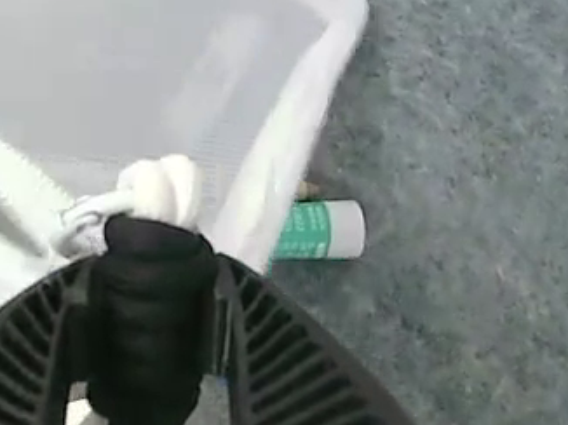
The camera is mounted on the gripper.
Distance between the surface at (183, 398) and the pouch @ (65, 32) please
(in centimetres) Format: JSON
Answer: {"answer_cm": 17.4}
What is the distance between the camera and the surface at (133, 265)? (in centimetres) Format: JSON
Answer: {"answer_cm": 12.6}
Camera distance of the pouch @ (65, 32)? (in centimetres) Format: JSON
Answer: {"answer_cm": 26.7}
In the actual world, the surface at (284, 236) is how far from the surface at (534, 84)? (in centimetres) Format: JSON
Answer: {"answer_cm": 12.5}
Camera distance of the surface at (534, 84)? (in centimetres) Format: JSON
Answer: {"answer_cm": 32.7}
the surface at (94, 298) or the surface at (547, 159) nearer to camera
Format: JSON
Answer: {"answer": "surface at (94, 298)"}
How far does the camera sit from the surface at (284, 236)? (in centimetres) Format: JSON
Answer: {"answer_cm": 28.3}
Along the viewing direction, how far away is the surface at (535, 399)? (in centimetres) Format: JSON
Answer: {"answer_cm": 29.0}
